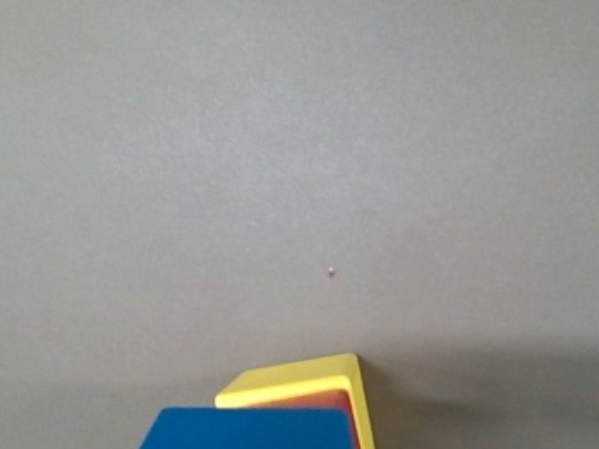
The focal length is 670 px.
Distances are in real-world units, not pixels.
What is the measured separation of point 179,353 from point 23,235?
0.297 feet

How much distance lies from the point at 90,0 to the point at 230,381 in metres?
0.179

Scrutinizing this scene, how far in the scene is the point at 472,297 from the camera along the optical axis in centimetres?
27.0

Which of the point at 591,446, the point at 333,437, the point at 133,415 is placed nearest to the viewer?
the point at 333,437

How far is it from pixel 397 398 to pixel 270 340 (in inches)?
2.32

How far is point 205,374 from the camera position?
11.27 inches

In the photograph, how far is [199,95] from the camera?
290mm

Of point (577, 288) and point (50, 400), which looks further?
point (50, 400)

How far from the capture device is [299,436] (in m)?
0.148

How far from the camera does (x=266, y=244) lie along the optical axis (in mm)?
284

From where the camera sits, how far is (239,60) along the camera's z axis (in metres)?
0.288

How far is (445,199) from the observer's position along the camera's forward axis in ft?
0.895

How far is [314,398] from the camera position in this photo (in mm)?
225

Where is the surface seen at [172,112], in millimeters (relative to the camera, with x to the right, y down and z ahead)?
(-55, -48, 292)

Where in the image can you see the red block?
(335, 405)

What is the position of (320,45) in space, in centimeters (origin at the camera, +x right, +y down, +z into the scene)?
(0.8, -7.4, 28.3)

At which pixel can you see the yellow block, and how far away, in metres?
(299, 379), 0.237 metres

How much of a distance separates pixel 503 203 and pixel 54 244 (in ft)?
0.643

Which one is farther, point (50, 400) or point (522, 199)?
point (50, 400)
